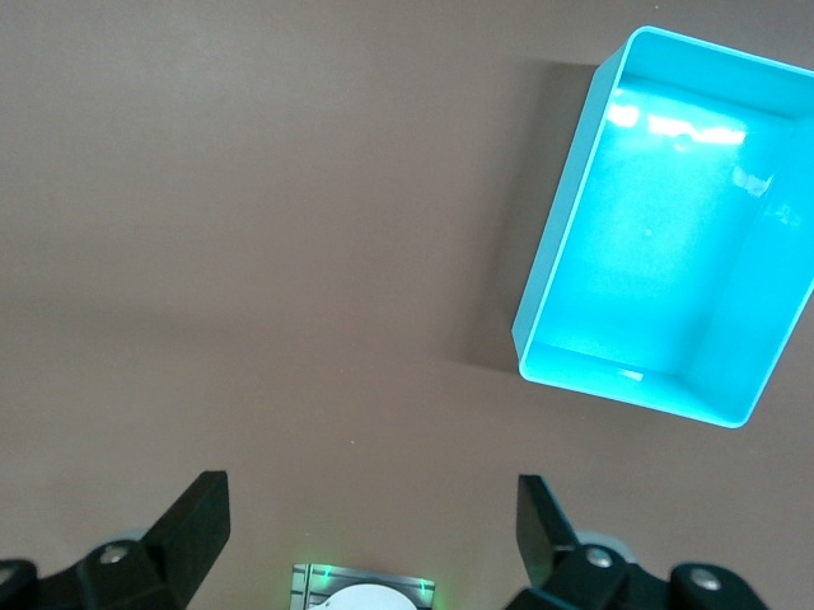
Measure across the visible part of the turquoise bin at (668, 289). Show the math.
True size ≈ 32.5 cm
Edges: (635, 405), (735, 51)
Size in the image = √((735 − 635)² + (405 − 51)²) = 368 px
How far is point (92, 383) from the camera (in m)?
0.59
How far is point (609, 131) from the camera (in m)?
0.52
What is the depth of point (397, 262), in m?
0.55
